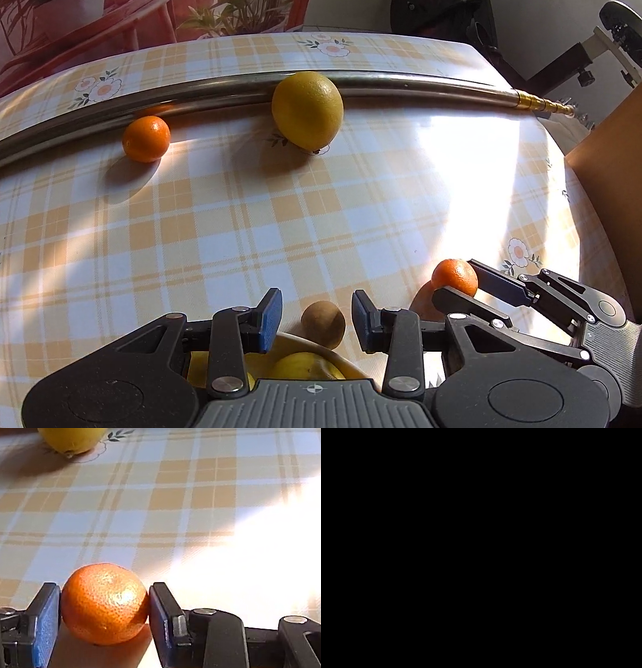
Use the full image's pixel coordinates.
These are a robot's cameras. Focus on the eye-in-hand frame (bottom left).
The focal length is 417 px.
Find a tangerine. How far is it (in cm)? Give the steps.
Pixel: (105, 605)
Edges: (104, 562), (104, 646)
Size in pixels = 646 - 562 = 84 px
Actual size ≈ 3.0 cm
Depth = focal length · actual size / size in pixels = 417 · 3.0 / 84 = 14.9 cm
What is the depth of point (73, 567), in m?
0.210
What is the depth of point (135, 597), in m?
0.143
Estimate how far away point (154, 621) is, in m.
0.129
